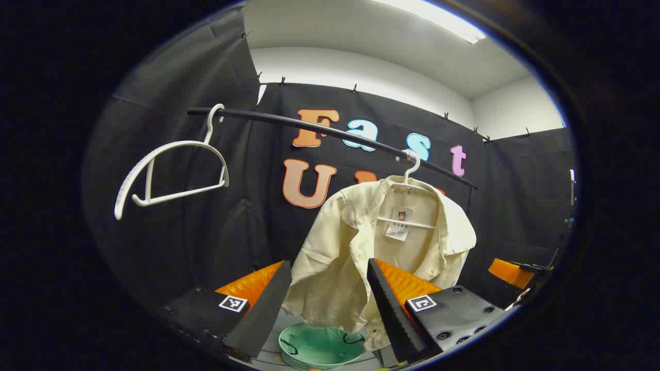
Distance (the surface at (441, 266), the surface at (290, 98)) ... 1335 millimeters.
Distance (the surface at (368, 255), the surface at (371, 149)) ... 797 millimeters.
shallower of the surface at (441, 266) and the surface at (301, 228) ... The surface at (441, 266).
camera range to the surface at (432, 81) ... 1110 millimeters.
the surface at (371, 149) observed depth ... 974 millimeters.
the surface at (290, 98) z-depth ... 1037 millimeters.
